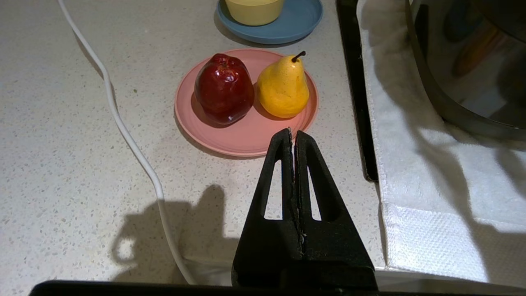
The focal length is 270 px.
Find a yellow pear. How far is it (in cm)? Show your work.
Pixel: (282, 80)
Edges: (280, 59), (285, 117)
Apparent span = √((285 − 280)² + (117 − 59)²) = 58 px
True span ≈ 7.2 cm
Depth = focal length × true span / apparent span = 270 × 7.2 / 58 = 33.5 cm
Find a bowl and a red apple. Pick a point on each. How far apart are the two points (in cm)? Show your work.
Bowl: pixel (254, 12), depth ≈ 42.0 cm
Red apple: pixel (223, 89), depth ≈ 28.9 cm
Offset in the image plane ≈ 15.6 cm
Depth offset = 42.0 − 28.9 = 13.1 cm
Distance = √(offset in the image plane² + depth offset²) = √(15.6² + 13.1²) = 20.4 cm
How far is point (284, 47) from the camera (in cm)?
43.4
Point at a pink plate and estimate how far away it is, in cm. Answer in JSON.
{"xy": [240, 139], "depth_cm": 33.3}
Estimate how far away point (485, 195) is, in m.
0.300
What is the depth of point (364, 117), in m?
0.359
